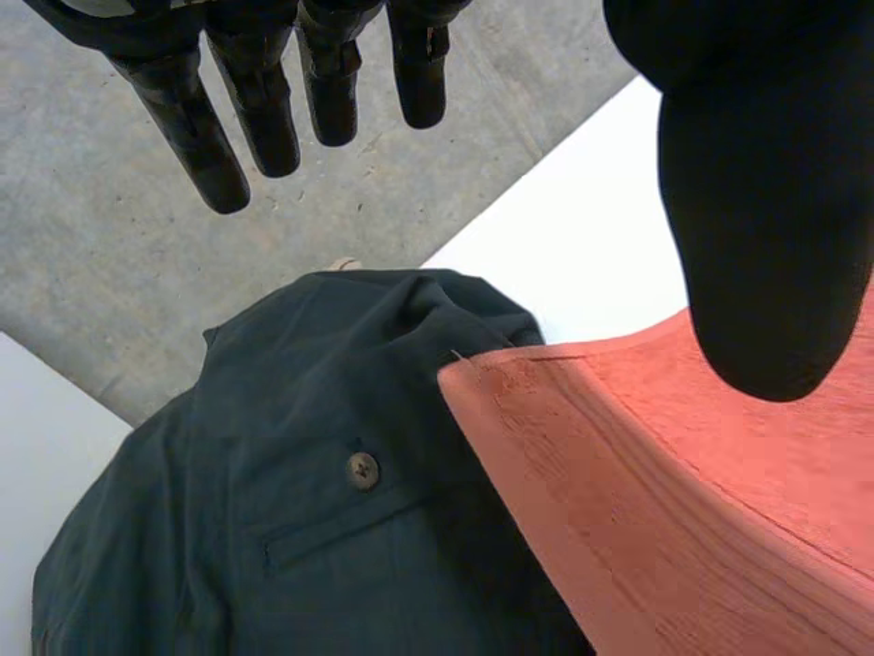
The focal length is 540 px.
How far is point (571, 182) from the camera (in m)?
0.530
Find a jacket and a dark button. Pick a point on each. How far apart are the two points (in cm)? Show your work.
Jacket: at (206, 548), depth ≈ 23.8 cm
Dark button: at (362, 469), depth ≈ 22.7 cm
Difference in the image plane ≈ 8.1 cm
Depth difference = 23.8 − 22.7 = 1.1 cm
Total distance = √(difference in the image plane² + depth difference²) = √(8.1² + 1.1²) = 8.2 cm
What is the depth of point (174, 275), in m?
0.574
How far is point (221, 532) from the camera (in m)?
0.239
